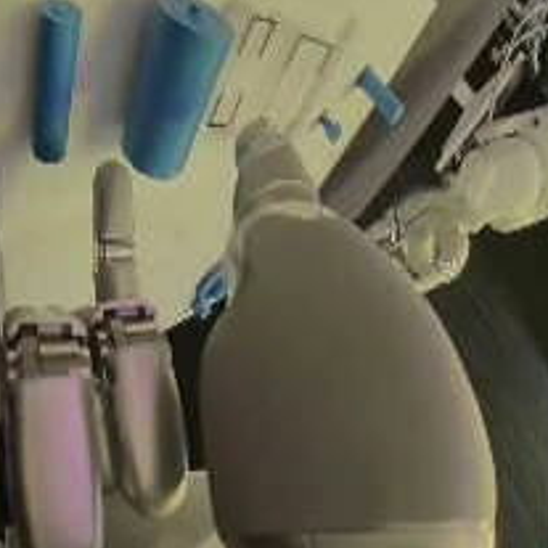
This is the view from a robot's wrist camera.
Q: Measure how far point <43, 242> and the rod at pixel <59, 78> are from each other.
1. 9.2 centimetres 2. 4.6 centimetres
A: 1.
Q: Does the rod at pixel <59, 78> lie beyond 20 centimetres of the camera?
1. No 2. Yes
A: 1.
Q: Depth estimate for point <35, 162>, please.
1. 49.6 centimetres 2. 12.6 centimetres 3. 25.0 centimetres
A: 2.
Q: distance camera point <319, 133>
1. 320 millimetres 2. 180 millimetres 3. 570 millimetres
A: 1.
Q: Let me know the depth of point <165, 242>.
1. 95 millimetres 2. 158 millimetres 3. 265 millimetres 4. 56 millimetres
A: 3.
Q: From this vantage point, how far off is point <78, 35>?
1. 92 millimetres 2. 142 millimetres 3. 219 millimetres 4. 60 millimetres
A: 1.
